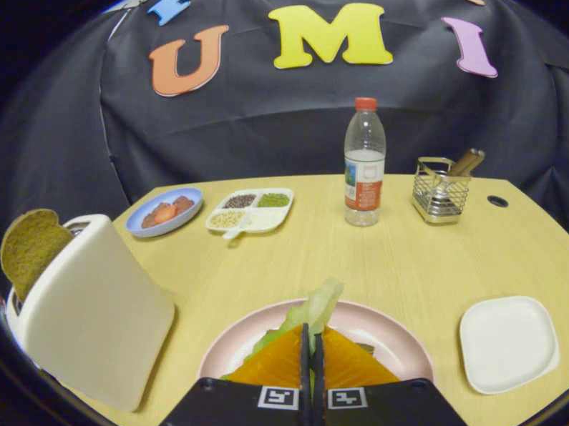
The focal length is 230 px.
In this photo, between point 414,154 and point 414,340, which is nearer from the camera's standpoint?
point 414,340

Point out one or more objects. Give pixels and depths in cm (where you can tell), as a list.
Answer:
- leafy greens (315,308)
- pink plate (401,343): 15.8 cm

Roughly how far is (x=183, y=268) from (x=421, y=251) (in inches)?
14.72

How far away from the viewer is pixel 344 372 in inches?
2.95

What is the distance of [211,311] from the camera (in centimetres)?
25.4

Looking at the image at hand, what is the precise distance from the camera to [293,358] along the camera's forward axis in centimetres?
9.1

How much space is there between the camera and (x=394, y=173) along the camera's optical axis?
2.251ft

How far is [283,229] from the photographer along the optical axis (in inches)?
15.96

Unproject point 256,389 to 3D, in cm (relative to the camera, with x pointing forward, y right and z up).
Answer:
(5.9, -1.4, -7.2)

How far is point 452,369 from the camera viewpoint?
12.1 cm

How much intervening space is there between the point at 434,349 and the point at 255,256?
28.2 cm

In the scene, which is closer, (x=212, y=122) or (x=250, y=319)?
(x=250, y=319)

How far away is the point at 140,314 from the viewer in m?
0.183

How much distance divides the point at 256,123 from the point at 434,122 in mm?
565

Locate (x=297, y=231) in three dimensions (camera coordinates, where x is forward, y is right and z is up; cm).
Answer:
(39.3, 2.2, -3.6)

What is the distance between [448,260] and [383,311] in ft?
0.480

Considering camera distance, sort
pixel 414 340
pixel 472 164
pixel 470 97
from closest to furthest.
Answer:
pixel 414 340
pixel 472 164
pixel 470 97

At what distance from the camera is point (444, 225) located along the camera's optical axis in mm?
347
